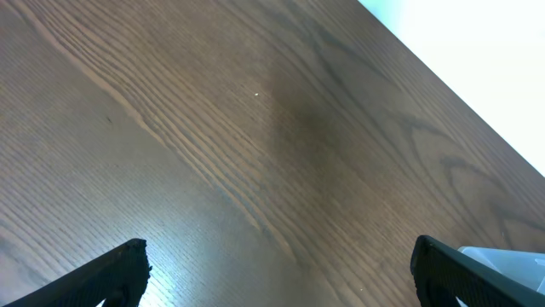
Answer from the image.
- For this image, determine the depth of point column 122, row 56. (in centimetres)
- 34.9 cm
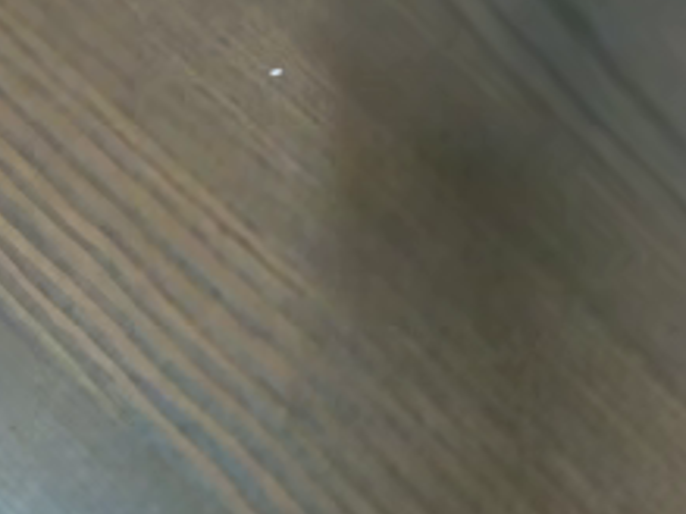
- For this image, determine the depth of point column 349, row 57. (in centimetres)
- 38.7 cm
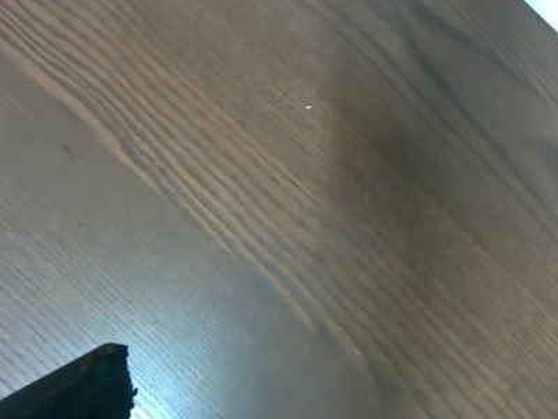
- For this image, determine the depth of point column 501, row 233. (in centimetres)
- 37.2 cm
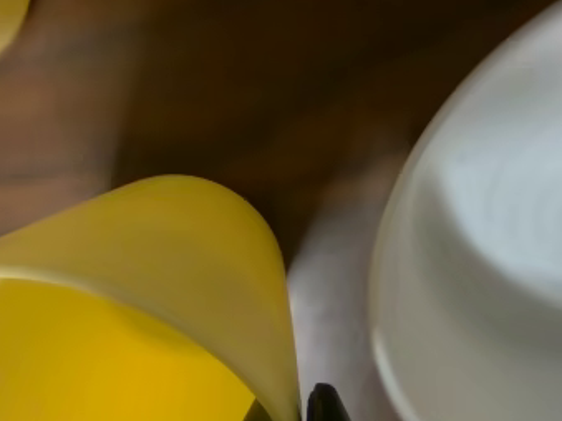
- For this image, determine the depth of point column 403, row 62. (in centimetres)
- 13.1 cm
